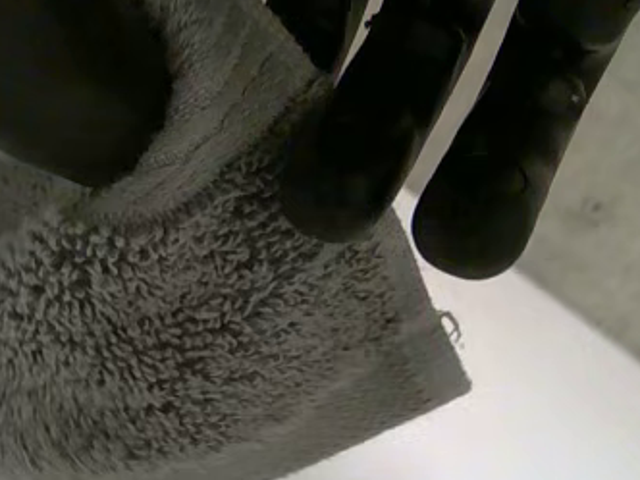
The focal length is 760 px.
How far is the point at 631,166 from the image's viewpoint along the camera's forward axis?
610mm

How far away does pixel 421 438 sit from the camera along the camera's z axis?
38.0cm

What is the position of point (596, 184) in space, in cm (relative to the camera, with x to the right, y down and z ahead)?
(21.4, -4.3, 62.2)

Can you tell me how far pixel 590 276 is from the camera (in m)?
0.63

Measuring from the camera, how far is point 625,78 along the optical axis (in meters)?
0.61

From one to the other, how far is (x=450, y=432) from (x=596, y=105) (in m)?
0.33

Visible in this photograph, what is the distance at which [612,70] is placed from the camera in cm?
60.9

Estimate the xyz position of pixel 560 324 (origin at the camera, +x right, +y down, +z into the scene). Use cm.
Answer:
(17.7, 6.4, 58.6)

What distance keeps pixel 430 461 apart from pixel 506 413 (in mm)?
91

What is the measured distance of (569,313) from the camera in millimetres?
613

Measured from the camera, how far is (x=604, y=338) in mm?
605

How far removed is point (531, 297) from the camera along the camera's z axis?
0.60m
